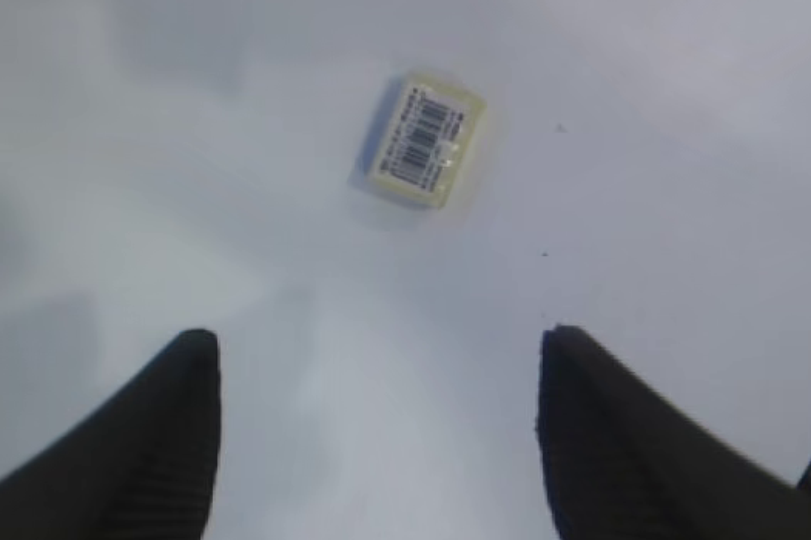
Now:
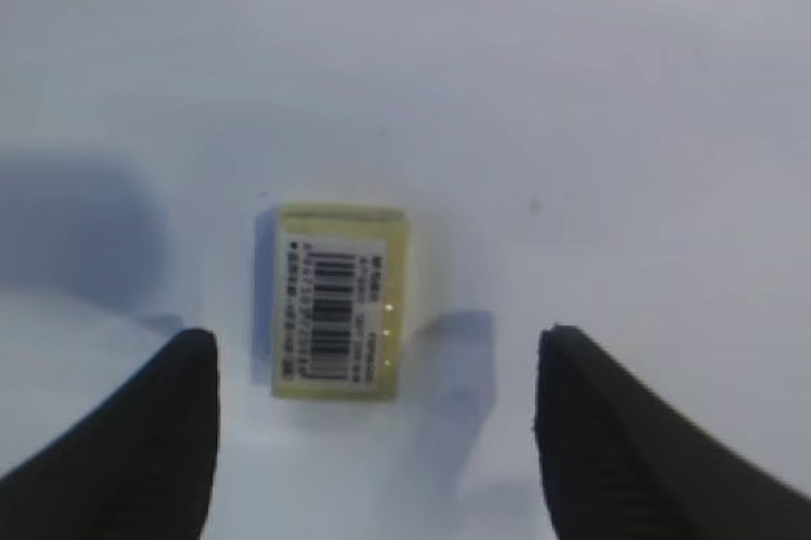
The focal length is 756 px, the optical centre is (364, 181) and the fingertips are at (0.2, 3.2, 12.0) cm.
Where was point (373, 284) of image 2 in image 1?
[454, 130]
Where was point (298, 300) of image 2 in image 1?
[405, 124]
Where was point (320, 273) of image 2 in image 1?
[425, 112]
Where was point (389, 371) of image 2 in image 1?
[444, 188]
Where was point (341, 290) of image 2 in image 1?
[433, 127]
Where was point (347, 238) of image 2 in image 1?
[448, 97]
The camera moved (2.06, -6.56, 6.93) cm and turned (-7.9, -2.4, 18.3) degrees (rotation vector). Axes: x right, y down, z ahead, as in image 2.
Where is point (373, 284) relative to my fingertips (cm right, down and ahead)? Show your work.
Same point in image 1: (454, 130)
Lens distortion: small
Corrected for the turn = (454, 130) rotated by (7.9, 2.4, -18.3) degrees = (450, -7)
Parallax in y = -7 − 284 = -291 px
Pixels from centre = -7 − 181 = -188 px
Depth = (focal length × move down − pixels from centre × move ahead) / parallax = (756 × (-6.56) − (-188) × 6.93) / (-291) = (-4959.36 − (-1302.84)) / (-291) = -3656.52 / (-291) = 12.6 cm
Right of the camera = (x − centre x) × depth / focal length = (373 − 364) × 12.6 / 756 = 0.1 cm
Down from the camera = (y − centre y) × depth / focal length = (284 − 181) × 12.6 / 756 = 1.7 cm
Offset = (right, down, depth) − fingertips = (0.1, 1.7, 12.6) − (0.2, 3.2, 12.0) = (-0.1, -1.5, 0.6) cm
Between the fingers? maybe
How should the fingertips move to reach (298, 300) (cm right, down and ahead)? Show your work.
Same point in image 1: (405, 124)
Lens distortion: small
Corrected for the turn = (405, 124) rotated by (7.9, 2.4, -18.3) degrees = (400, 3)
Parallax in y = 3 − 300 = -297 px
Pixels from centre = 3 − 181 = -178 px
Depth = (focal length × move down − pixels from centre × move ahead) / parallax = (756 × (-6.56) − (-178) × 6.93) / (-297) = (-4959.36 − (-1233.54)) / (-297) = -3725.82 / (-297) = 12.5 cm
Right of the camera = (x − centre x) × depth / focal length = (298 − 364) × 12.5 / 756 = -1.1 cm
Down from the camera = (y − centre y) × depth / focal length = (300 − 181) × 12.5 / 756 = 2.0 cm
Offset = (right, down, depth) − fingertips = (-1.1, 2.0, 12.5) − (0.2, 3.2, 12.0) = (-1.3, -1.2, 0.5) cm
Between the fingers? maybe
